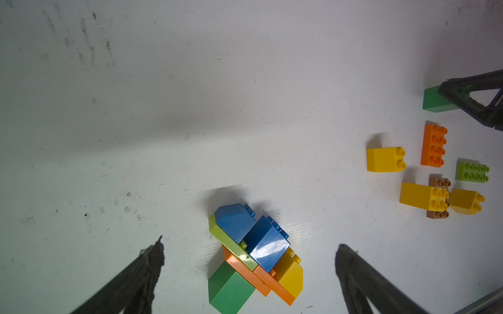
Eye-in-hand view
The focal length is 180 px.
<question>After a vertical flip of this frame, where would the loose bricks @ x=434, y=145 appear: left or right?
A: left B: right</question>
<answer>B</answer>
<question>If a depth map placed the joined bricks @ x=253, y=253 at the distance where the green brick @ x=433, y=101 really is, would the mapped distance for the joined bricks @ x=253, y=253 be too high or too low?
A: too high B: too low</question>
<answer>A</answer>
<question>If something moved straight from the lens to each object at the same pace, which trip, to the joined bricks @ x=253, y=253 or the loose bricks @ x=434, y=145, would be slower?
A: the joined bricks B: the loose bricks</question>
<answer>B</answer>
<question>If you removed whichever of the green brick @ x=433, y=101 or the joined bricks @ x=253, y=253 is further right in the image, which would remain?
A: the joined bricks B: the green brick</question>
<answer>A</answer>
<question>Which is nearer to bumping into the top border of the picture: the green brick @ x=433, y=101 or the joined bricks @ x=253, y=253?
A: the joined bricks B: the green brick</question>
<answer>B</answer>
<question>Which way, rightward or leftward in the camera's view, must the joined bricks @ x=253, y=253 be slid to knock into the green brick @ x=433, y=101?
A: rightward B: leftward</question>
<answer>A</answer>
